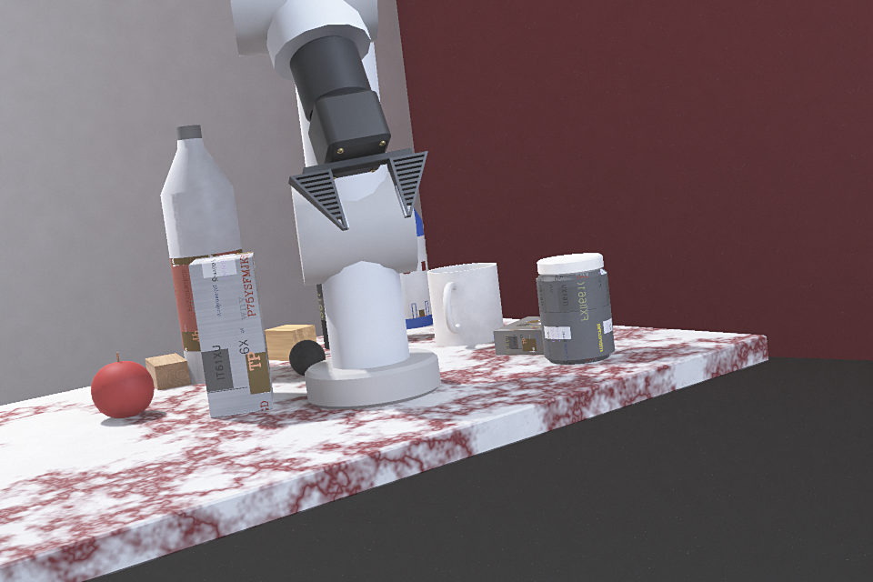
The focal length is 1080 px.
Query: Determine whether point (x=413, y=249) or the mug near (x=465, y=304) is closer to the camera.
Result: point (x=413, y=249)
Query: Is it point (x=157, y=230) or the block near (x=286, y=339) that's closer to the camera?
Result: block near (x=286, y=339)
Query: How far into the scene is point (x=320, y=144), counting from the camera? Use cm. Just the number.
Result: 84.4
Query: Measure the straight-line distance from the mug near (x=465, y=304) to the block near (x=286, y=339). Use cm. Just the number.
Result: 23.9
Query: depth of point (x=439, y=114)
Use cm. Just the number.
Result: 569.8
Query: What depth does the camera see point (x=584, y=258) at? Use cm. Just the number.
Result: 114.7
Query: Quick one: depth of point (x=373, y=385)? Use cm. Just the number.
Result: 106.1
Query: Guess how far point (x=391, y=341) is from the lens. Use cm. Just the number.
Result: 109.5
